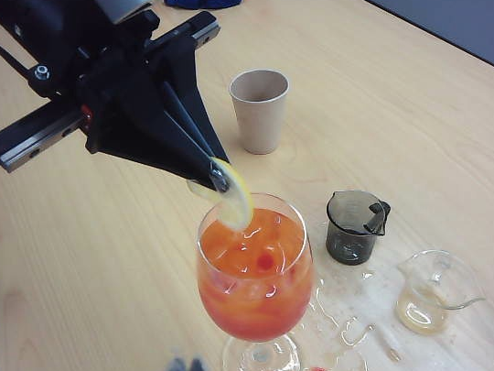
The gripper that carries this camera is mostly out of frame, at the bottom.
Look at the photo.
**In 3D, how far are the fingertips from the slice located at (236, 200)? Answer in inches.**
6.0 inches

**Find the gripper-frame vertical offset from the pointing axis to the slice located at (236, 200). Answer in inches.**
down: 1.7 inches

